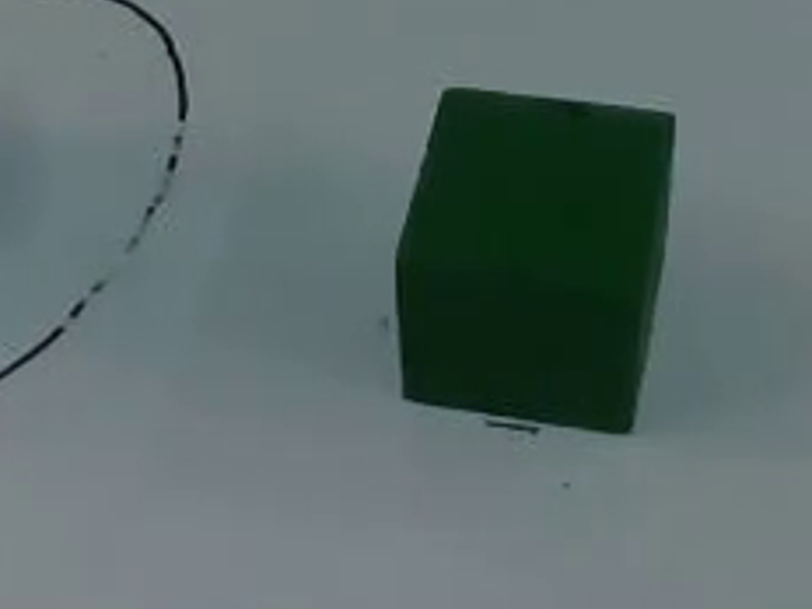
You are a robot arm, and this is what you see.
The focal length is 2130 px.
Would it be wrong to say the green cube at [544, 197] is in the left half of the picture?
(1) no (2) yes
Answer: (2) yes
Suppose the image is cut down the middle and the two halves trade places. Would the green cube at [544, 197] then sit in the right-hand half?
(1) no (2) yes
Answer: (1) no
